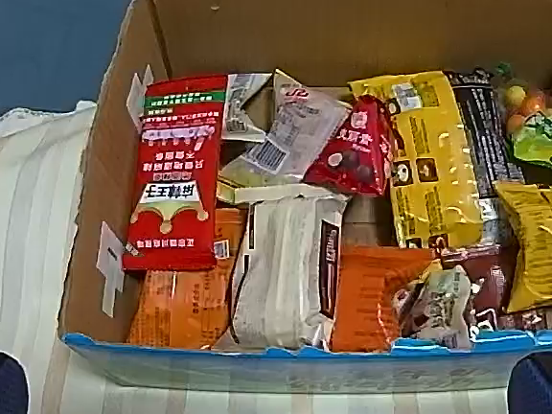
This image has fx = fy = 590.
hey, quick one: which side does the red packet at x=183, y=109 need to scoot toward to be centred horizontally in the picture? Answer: right
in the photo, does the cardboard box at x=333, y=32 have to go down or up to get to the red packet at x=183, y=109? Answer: down
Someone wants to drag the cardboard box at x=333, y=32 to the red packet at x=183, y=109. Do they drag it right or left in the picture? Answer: left
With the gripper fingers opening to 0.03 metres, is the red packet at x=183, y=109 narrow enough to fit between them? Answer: No.
